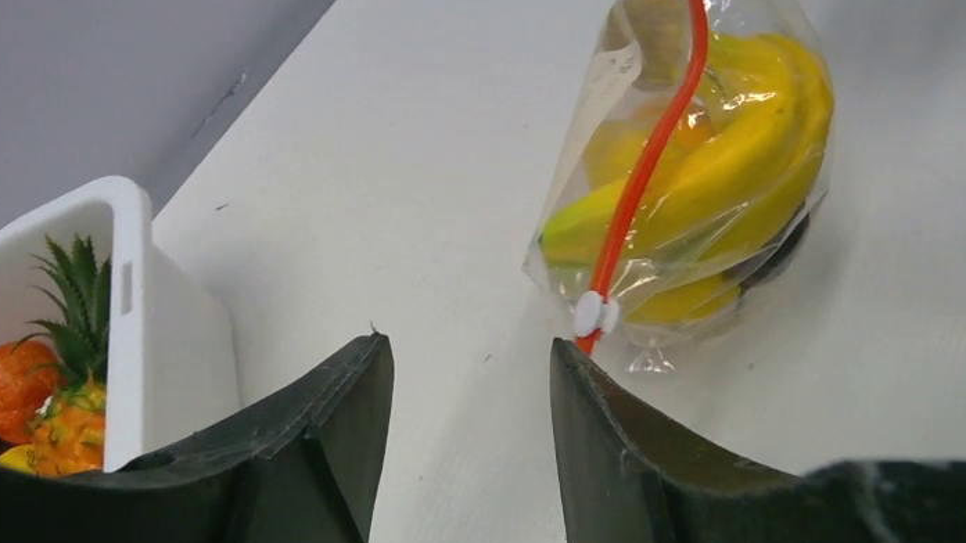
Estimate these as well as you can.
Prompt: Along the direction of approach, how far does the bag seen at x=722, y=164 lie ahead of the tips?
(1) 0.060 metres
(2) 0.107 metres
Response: 2

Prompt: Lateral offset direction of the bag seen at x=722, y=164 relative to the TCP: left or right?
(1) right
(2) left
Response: 1

